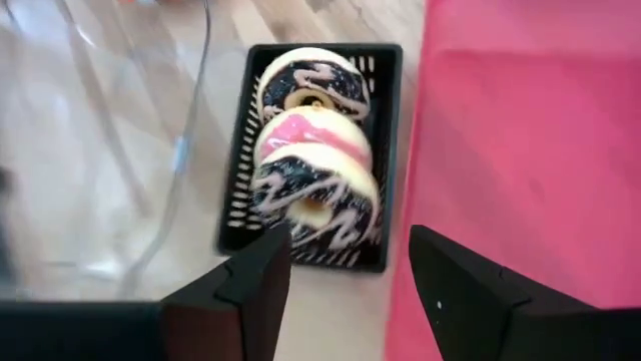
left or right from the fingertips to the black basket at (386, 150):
Right.
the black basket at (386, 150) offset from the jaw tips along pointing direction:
0.11 metres.
